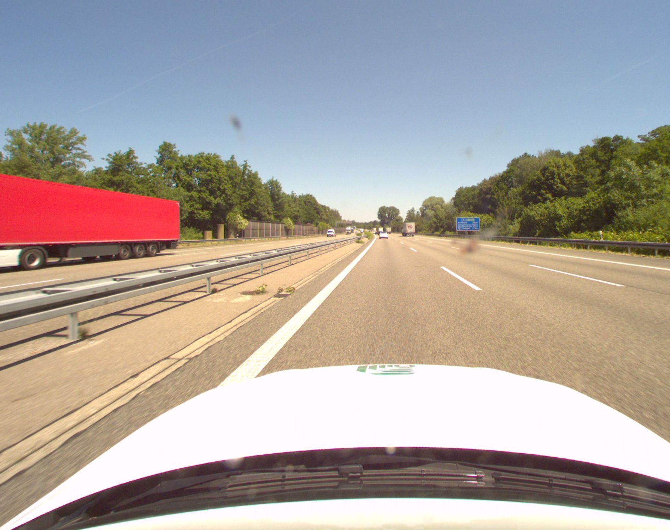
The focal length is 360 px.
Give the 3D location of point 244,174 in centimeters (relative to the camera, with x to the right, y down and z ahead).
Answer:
(-1679, -1713, 7002)

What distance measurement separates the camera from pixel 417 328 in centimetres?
558

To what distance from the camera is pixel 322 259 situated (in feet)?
67.0

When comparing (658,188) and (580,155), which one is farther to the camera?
(580,155)

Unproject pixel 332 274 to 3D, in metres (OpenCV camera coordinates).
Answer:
(0.00, 0.30, 13.36)

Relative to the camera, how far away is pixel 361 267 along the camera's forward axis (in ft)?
50.2

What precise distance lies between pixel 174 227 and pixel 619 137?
59.4 metres

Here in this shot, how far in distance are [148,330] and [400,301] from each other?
4.60 m

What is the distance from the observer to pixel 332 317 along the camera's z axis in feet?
21.8

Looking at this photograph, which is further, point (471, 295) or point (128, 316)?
point (471, 295)

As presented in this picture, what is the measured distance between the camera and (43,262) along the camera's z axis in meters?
18.6

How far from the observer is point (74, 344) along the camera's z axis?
559cm

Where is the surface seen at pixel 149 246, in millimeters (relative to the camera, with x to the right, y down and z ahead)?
(-12218, -1320, 26049)

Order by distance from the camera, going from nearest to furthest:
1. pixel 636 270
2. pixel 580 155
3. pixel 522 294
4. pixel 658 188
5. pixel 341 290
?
pixel 522 294 < pixel 341 290 < pixel 636 270 < pixel 658 188 < pixel 580 155

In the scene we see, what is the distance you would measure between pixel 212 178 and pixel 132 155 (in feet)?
33.0

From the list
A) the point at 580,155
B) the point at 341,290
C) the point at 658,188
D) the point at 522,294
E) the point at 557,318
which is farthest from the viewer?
the point at 580,155

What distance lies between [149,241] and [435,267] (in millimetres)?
19934

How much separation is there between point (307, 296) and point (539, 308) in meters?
5.05

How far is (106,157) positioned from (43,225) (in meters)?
32.7

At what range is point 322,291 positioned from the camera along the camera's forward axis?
31.4 ft

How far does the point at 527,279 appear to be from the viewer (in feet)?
33.0

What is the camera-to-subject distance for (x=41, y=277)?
14783 millimetres

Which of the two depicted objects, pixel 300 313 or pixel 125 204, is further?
pixel 125 204
